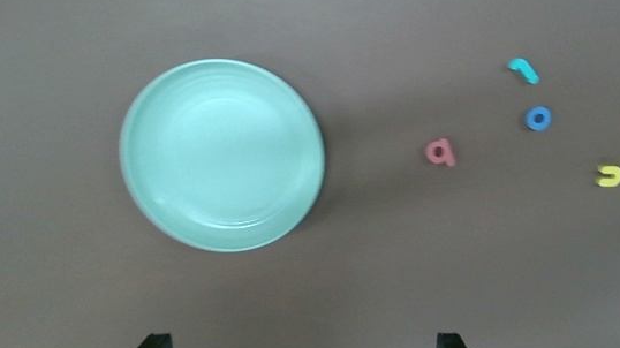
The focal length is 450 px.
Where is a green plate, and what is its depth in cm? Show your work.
Location: (224, 158)
Endpoints: (120, 155), (324, 155)
Size in the image = 324 − 120 = 204 px
Real size ≈ 20.0 cm
Depth = focal length × real size / size in the image = 450 × 20.0 / 204 = 44.1 cm
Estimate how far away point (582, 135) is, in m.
0.478
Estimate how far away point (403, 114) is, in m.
0.464
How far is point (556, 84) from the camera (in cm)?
46.2
